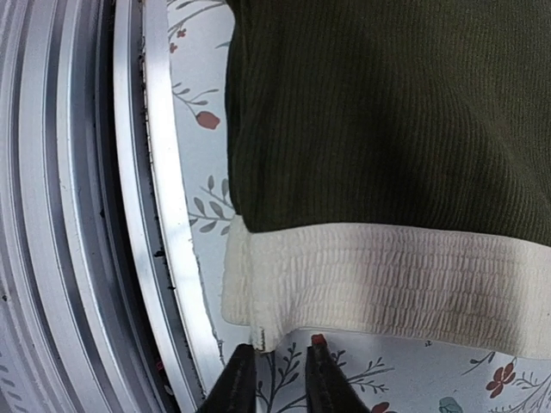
How far off is the dark cloth at pixel [387, 112] from whoever took this picture (cm)?
Answer: 7.9 centimeters
What depth does the camera see the rail at pixel [163, 215] at (cm)?
Answer: 11.4 centimeters
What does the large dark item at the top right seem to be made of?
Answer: Ribbed knit fabric
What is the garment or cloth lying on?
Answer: A white surface with a floral pattern
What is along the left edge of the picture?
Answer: It is a set of ridged, silvery-grey rails or a frame running alongside the patterned surface.
Estimate, in the real 3D scene, the distance from the spot at pixel [372, 342] to the spot at pixel [253, 15]. Answer in cm.
Answer: 12.0 centimeters
